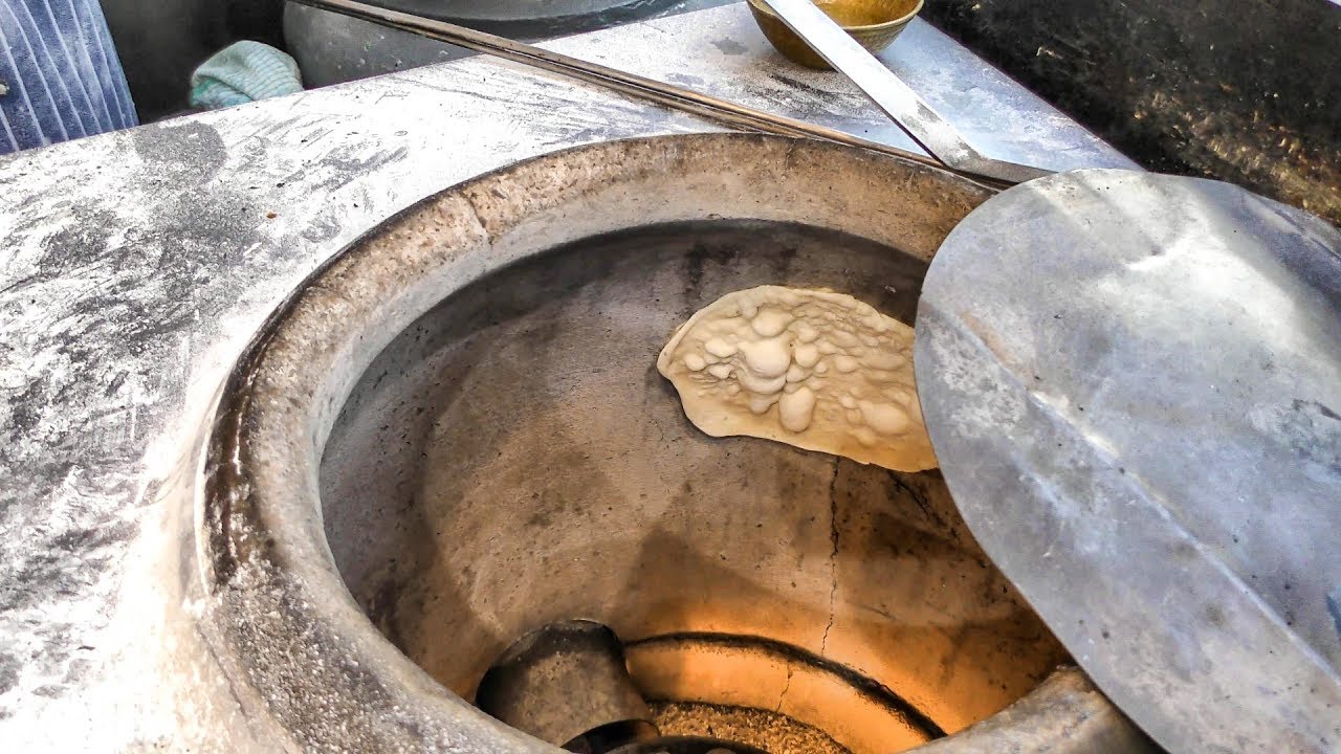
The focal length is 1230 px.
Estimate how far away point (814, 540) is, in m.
1.084
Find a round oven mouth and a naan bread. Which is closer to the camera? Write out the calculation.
Round oven mouth: at (372, 315), depth ≈ 77.0 cm
Naan bread: at (803, 375), depth ≈ 99.3 cm
Depths: 77.0 < 99.3
Answer: round oven mouth
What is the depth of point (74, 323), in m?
0.834
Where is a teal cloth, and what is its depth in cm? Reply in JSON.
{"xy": [243, 75], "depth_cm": 146.6}
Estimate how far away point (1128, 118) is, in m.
1.175
